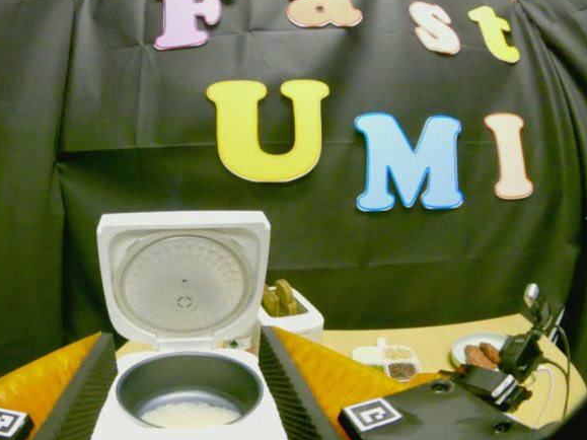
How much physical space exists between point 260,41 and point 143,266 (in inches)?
34.14

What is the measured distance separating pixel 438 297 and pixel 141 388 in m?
0.942

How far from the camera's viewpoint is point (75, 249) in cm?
89.2

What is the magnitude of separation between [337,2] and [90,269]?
4.406 ft

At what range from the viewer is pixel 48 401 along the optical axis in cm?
6.9

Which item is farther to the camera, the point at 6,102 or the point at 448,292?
the point at 448,292

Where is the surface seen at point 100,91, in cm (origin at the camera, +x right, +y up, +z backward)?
(-61.2, 49.0, -85.3)

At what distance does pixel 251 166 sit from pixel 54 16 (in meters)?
0.977

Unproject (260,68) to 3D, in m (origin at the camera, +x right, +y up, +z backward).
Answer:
(-0.073, 0.523, -0.897)

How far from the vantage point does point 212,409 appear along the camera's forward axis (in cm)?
46.9

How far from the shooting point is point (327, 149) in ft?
3.088

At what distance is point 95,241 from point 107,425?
2.512ft

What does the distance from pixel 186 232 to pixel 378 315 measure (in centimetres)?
81.4

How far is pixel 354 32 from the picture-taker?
894mm

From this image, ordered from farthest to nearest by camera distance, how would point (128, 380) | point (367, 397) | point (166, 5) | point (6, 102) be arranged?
point (166, 5) > point (6, 102) > point (128, 380) > point (367, 397)

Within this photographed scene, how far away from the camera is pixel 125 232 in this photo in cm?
39.9

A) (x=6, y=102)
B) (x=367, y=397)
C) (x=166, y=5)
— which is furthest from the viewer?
(x=166, y=5)

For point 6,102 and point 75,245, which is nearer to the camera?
point 6,102

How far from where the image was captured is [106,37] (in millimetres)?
843

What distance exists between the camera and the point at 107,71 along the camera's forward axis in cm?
85.2

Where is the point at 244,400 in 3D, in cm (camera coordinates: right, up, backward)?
(-5.0, -33.8, -45.7)

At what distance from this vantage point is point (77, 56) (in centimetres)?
83.2

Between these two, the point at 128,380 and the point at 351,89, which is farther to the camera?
the point at 351,89
